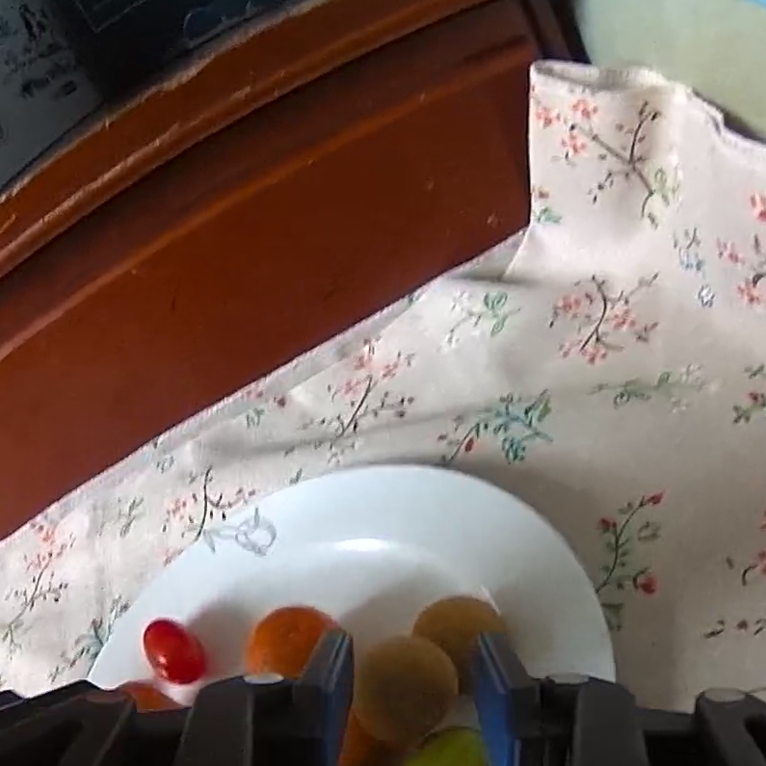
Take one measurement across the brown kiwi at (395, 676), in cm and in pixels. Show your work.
Actual size ≈ 2.6 cm
Endpoints: (375, 646), (431, 730)
Size in the image = √((431 - 375)² + (730 - 646)²) = 101 px
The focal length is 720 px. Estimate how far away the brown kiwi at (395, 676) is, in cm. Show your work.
Depth = focal length · actual size / size in the image = 720 · 2.6 / 101 = 18.5 cm
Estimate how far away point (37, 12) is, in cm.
39.7
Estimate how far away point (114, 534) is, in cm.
33.9
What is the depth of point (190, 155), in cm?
27.6
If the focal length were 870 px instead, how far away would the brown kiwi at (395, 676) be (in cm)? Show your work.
Depth = focal length · actual size / size in the image = 870 · 2.6 / 101 = 22.4 cm
